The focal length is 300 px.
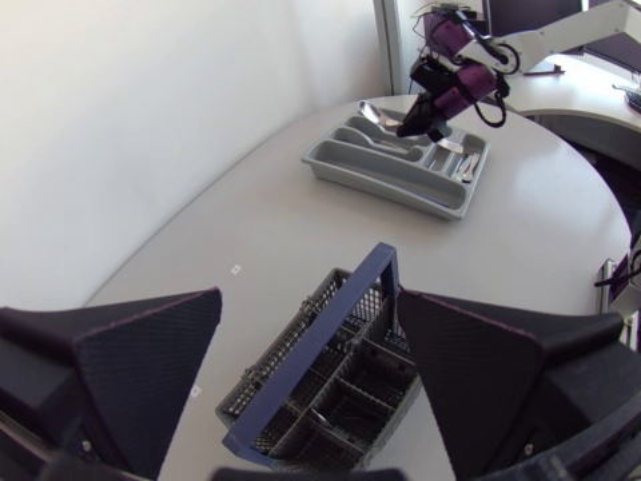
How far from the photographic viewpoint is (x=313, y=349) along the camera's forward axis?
197 millimetres

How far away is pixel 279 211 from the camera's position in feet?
2.039

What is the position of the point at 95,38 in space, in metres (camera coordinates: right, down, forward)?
(-0.431, -0.380, 0.359)

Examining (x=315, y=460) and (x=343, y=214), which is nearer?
(x=315, y=460)

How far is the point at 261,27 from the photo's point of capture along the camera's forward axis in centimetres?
66.7

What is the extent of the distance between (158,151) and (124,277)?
29.6 centimetres

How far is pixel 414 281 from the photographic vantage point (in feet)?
1.507

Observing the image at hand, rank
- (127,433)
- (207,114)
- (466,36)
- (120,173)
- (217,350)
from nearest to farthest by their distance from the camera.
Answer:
(127,433), (466,36), (217,350), (120,173), (207,114)

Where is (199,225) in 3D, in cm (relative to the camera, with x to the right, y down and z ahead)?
(-27.2, -3.2, 64.3)

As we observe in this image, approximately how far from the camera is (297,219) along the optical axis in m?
0.598

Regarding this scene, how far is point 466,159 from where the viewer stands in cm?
61.9

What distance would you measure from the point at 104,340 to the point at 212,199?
69.4 cm

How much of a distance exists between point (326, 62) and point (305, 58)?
116 millimetres

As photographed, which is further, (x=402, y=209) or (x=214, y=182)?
(x=214, y=182)

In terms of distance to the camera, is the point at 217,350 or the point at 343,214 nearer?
the point at 217,350

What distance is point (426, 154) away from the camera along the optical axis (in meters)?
0.590

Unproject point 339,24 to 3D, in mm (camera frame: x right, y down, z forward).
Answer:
(80, -785, 904)

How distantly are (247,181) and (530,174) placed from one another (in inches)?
26.80

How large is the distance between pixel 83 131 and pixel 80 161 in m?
0.060

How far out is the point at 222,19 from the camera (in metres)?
0.567

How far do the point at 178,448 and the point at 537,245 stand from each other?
0.672 m

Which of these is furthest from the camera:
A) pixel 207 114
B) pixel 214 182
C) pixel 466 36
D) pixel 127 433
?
pixel 214 182

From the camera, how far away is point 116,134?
0.495 m
